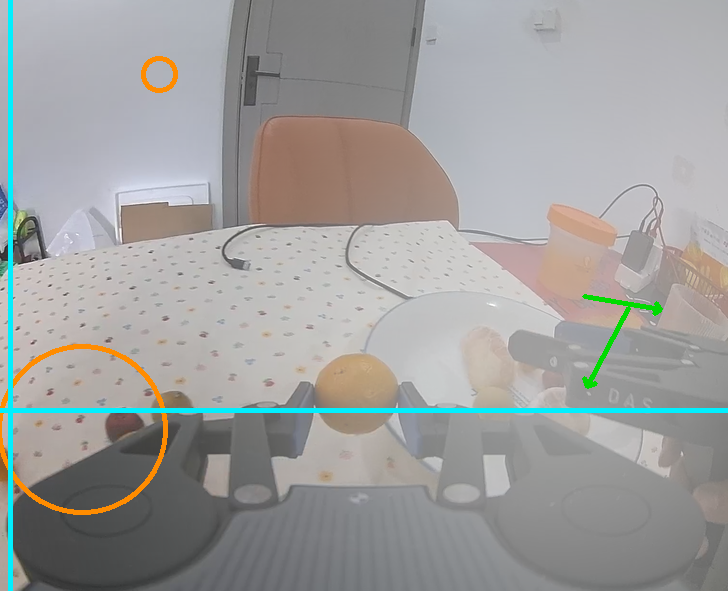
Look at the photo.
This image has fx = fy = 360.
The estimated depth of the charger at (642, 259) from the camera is 48 centimeters.
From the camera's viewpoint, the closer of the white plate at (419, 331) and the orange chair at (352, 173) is the white plate.
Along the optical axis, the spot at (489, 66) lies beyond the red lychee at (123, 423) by 89 centimeters.
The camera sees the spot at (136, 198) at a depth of 135 centimeters.
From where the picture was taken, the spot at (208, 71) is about 122 centimeters away.
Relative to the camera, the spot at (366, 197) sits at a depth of 70 centimeters.
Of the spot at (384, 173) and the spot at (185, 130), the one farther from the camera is the spot at (185, 130).
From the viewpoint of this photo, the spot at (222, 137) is 139 centimeters away.
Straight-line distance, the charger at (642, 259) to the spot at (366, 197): 54 centimeters.
